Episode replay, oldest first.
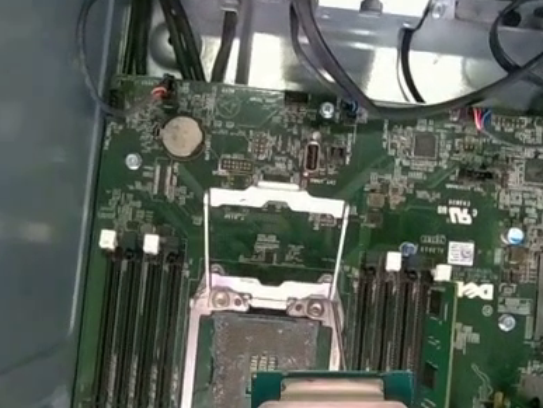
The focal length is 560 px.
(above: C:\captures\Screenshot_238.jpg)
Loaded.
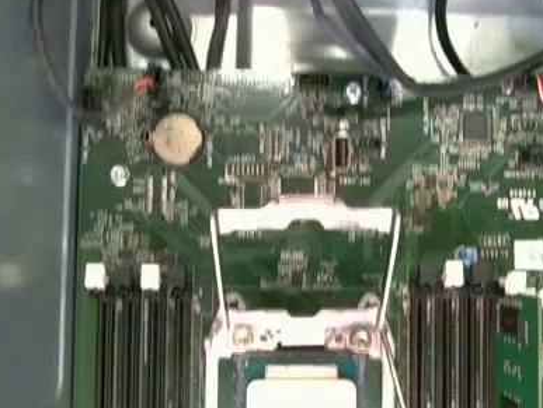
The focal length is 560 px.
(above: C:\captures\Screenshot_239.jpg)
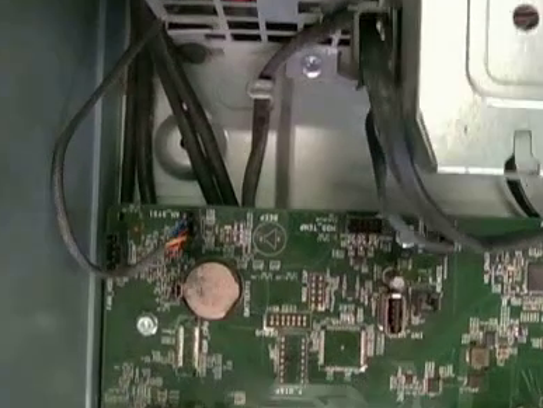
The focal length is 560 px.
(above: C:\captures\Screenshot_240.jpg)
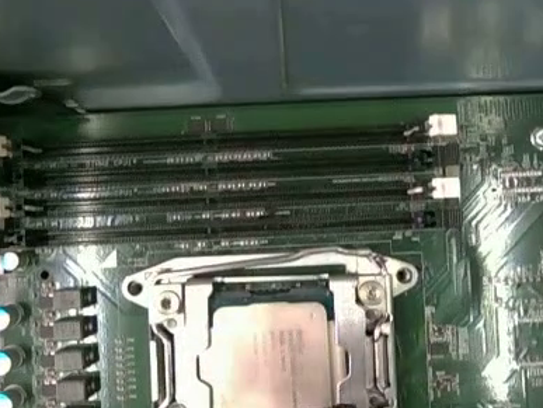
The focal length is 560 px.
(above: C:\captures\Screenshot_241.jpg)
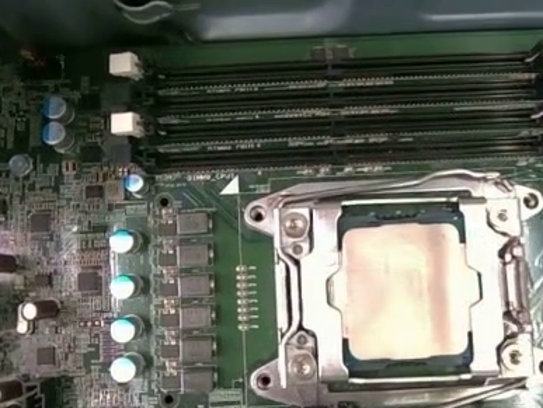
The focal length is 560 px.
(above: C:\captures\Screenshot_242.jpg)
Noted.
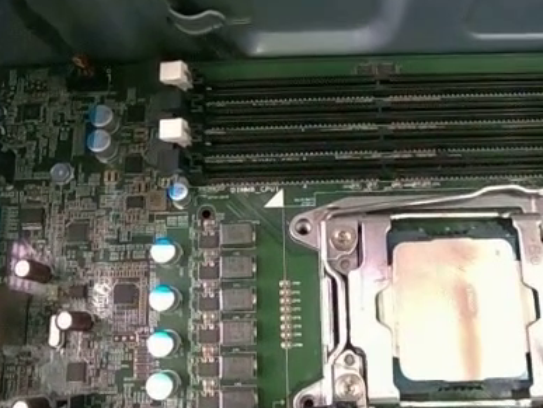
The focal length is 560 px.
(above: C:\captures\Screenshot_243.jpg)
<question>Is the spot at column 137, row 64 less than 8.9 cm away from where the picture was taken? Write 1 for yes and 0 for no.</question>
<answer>0</answer>
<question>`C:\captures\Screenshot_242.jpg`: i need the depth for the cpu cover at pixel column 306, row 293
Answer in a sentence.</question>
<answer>I'd say 18.2 cm.</answer>
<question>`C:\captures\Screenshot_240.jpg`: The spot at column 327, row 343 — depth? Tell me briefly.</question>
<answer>20.5 cm or so.</answer>
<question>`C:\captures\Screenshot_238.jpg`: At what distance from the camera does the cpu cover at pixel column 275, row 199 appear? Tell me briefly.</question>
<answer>Close to 23.3 cm.</answer>
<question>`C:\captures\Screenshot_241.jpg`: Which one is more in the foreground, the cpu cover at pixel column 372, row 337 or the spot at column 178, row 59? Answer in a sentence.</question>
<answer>That would be the spot at column 178, row 59.</answer>
